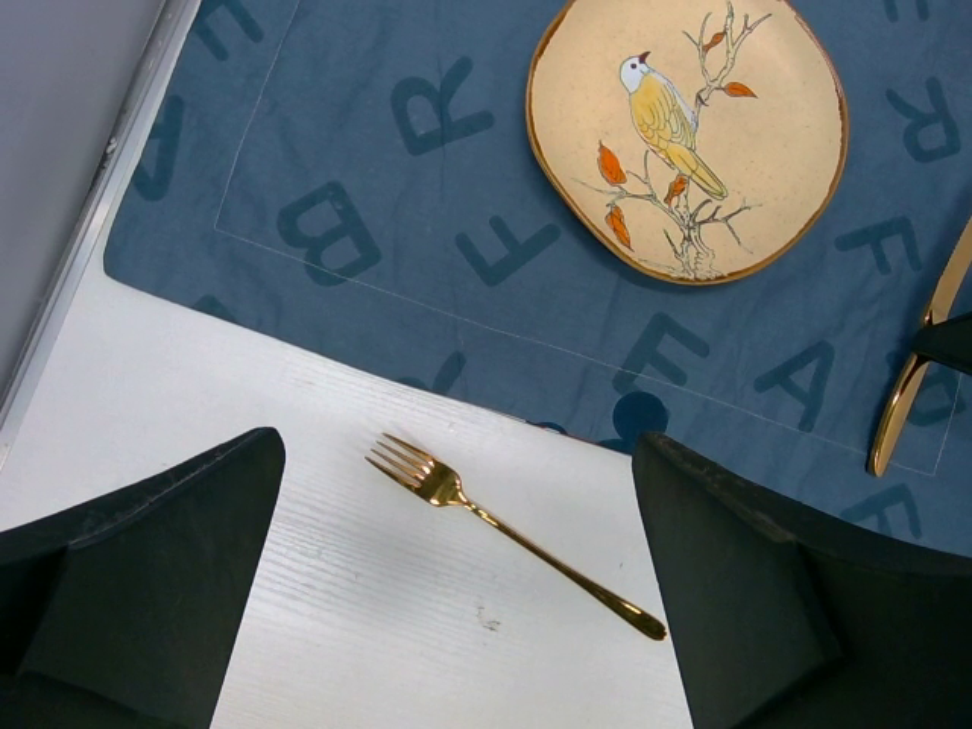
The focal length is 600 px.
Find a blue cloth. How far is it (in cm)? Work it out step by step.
Position in the image: (342, 196)
Opposite edges: (114, 277), (937, 277)
Apparent size = 937 − 114 = 823 px
Actual size ≈ 51.4 cm
Distance = focal length × actual size ÷ apparent size = 600 × 51.4 ÷ 823 = 37.5 cm
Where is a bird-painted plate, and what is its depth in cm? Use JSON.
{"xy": [687, 120], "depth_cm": 36.6}
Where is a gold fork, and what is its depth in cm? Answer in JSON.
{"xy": [427, 477], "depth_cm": 34.5}
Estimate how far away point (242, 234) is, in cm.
33.7
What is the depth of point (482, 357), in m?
0.35
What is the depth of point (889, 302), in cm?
38.6
